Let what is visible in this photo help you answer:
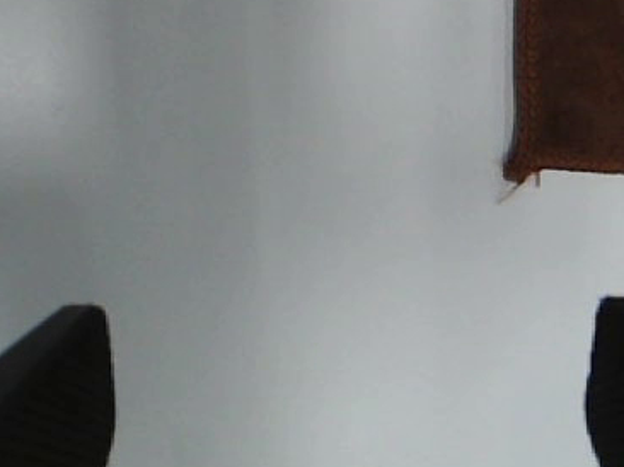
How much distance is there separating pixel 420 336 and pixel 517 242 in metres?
0.033

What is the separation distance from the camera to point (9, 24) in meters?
0.165

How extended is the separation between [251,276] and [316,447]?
45 mm

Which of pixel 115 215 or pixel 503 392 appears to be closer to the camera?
pixel 115 215

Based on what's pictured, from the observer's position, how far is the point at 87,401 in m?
0.113

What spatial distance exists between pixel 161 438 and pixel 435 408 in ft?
0.214

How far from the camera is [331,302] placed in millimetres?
196

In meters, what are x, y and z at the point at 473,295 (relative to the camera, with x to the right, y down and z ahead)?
(0.039, 0.015, 0.205)

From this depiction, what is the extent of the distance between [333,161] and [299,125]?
11 millimetres

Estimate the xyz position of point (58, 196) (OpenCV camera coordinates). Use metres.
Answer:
(-0.052, -0.008, 0.175)

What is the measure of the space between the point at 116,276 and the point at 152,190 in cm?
2.0

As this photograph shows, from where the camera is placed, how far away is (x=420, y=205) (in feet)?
0.641

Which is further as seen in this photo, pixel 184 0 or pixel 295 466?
pixel 295 466

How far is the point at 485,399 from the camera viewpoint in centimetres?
21.2

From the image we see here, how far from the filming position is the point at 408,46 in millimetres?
185

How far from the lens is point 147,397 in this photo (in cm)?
19.1

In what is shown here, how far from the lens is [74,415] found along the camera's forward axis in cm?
10.8

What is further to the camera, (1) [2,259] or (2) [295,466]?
(2) [295,466]

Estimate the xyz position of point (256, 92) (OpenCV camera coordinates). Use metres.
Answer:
(-0.012, -0.030, 0.180)

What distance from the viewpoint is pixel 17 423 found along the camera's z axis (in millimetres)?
93

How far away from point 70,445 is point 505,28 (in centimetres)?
13.2
